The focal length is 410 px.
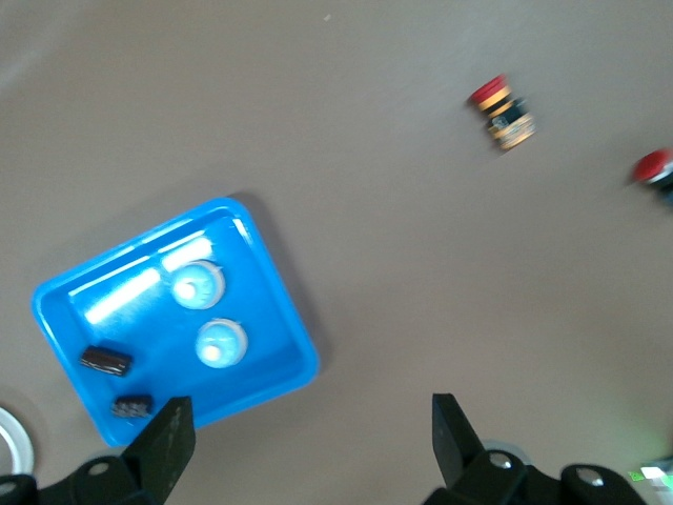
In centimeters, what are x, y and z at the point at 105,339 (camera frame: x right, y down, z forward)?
(-32.9, 12.0, 57.0)

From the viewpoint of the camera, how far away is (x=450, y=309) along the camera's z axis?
0.526 meters

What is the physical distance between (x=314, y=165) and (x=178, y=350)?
317 millimetres

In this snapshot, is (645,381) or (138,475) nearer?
(138,475)

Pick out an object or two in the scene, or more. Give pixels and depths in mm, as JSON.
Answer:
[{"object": "tray", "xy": [284, 305], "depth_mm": 511}]

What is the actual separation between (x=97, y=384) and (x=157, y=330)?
11.4 cm

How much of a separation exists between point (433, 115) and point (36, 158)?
0.524 meters

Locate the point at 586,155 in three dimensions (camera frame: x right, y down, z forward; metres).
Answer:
(0.296, -0.118, 0.482)

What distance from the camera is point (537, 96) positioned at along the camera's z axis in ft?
1.563

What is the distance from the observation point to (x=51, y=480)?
619 millimetres

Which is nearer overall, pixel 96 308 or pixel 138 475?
pixel 138 475

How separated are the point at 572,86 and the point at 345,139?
0.894 feet

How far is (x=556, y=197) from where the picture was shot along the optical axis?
19.40 inches

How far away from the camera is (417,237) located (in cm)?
51.5

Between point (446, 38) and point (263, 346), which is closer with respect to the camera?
point (446, 38)

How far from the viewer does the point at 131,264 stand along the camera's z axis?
54.9 centimetres

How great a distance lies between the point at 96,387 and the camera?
560 mm

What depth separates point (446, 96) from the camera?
0.486 metres
